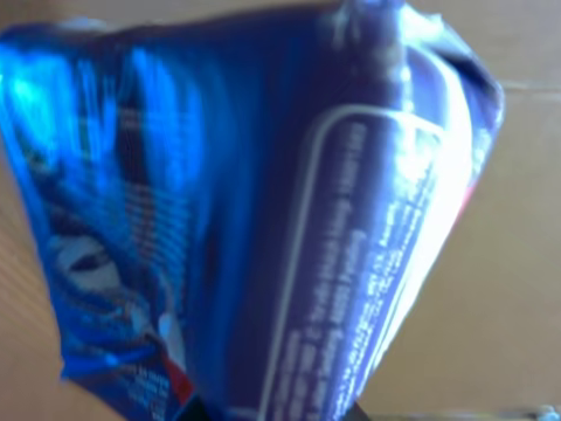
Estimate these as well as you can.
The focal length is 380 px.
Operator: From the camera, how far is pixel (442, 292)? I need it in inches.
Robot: 15.8 inches
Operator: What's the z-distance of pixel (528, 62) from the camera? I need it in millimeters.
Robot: 234 millimeters
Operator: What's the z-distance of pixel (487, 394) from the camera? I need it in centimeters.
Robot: 57.1 centimeters
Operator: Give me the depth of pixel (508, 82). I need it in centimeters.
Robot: 24.3 centimeters
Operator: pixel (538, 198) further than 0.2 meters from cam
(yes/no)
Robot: yes
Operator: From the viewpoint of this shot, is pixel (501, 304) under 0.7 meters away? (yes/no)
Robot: yes
